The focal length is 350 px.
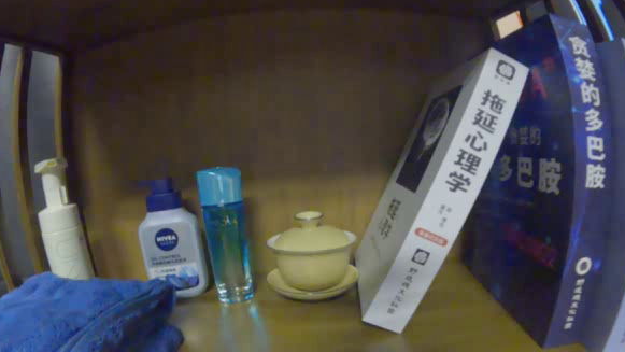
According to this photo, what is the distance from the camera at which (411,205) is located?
247 millimetres

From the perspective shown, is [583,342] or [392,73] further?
[392,73]

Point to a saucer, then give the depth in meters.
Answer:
[327, 294], 0.286 meters

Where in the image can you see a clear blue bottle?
[226,236]

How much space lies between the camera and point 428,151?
26.9 centimetres

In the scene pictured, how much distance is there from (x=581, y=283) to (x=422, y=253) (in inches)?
4.52

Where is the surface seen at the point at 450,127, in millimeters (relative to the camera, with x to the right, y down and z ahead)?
(96, -44, 238)

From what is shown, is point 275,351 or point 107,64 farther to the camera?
point 107,64

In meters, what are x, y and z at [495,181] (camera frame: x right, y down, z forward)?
(0.161, -0.004, 0.286)

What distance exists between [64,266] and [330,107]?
333 mm

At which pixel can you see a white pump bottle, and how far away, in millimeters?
(62, 220), 278 millimeters

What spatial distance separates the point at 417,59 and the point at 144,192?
0.358 meters

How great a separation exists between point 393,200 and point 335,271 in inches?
3.57

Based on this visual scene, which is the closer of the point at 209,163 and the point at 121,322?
the point at 121,322

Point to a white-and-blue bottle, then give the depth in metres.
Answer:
(172, 241), 0.314 metres

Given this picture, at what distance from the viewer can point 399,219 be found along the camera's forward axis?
262 millimetres

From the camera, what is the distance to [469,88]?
22.7cm

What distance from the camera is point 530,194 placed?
0.223 m

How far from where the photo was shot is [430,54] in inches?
15.20

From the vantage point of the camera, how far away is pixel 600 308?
15.9cm

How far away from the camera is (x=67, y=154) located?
1.172 feet
